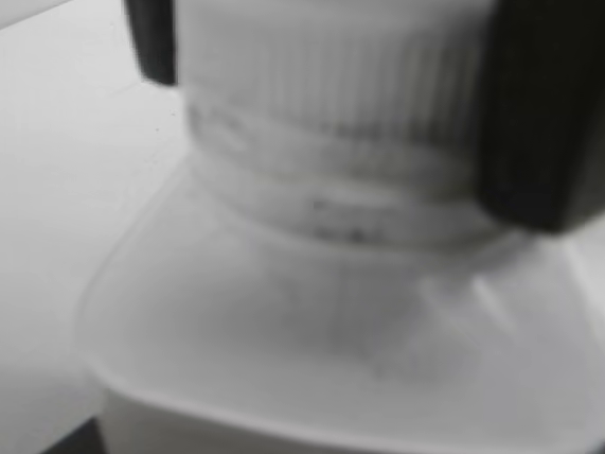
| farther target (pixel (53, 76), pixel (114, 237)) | pixel (53, 76) |
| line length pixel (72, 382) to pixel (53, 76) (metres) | 0.257 |
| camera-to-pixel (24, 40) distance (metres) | 0.405 |
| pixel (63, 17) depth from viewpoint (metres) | 0.456 |
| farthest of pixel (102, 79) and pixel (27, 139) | pixel (102, 79) |
